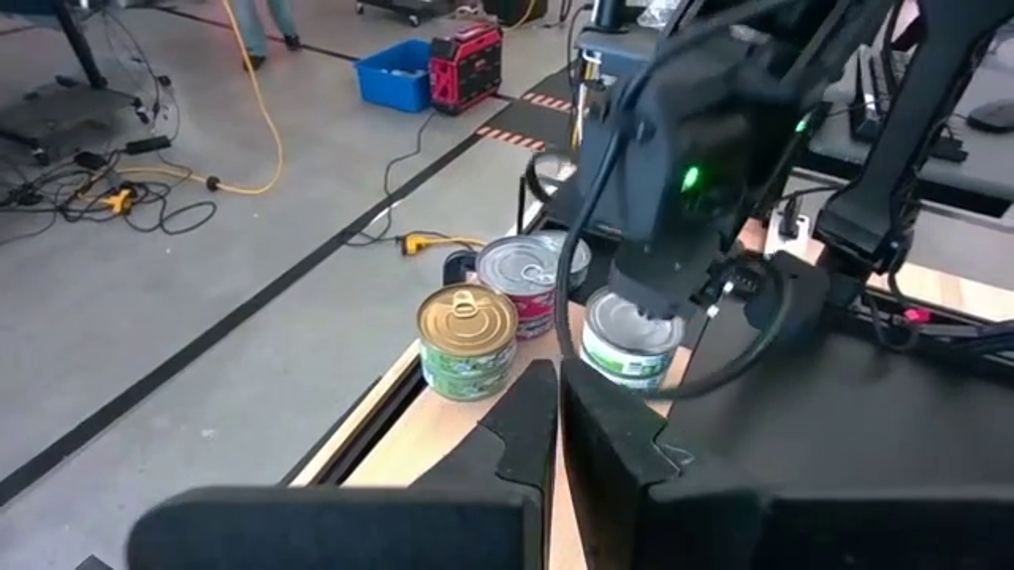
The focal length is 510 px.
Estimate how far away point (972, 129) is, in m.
0.846
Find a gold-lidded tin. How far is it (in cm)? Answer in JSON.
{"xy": [468, 339], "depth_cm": 41.5}
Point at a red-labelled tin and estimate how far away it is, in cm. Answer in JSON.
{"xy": [531, 281], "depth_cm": 47.5}
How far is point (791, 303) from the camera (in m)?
0.313
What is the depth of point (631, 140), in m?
0.229
